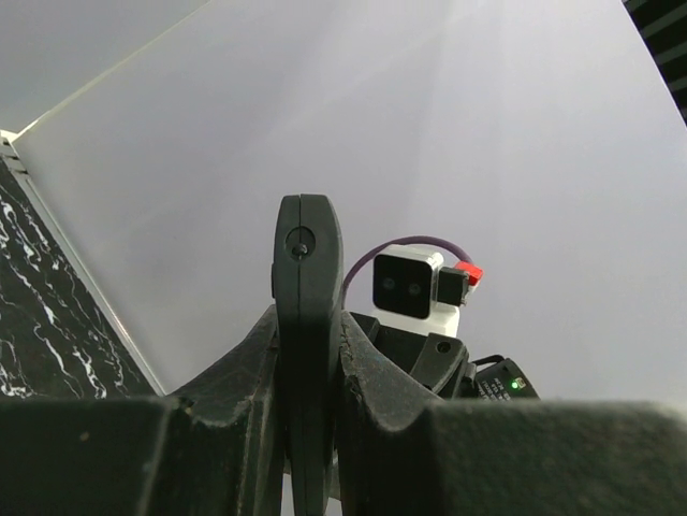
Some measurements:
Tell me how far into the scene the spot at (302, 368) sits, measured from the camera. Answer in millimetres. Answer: approximately 94 mm
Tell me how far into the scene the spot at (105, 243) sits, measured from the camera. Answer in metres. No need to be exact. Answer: approximately 0.83 m
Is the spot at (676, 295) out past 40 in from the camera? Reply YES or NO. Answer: NO
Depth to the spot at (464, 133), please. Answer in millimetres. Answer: approximately 757 mm
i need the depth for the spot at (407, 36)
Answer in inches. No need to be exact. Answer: approximately 29 in
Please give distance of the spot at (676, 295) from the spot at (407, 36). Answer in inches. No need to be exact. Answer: approximately 24 in
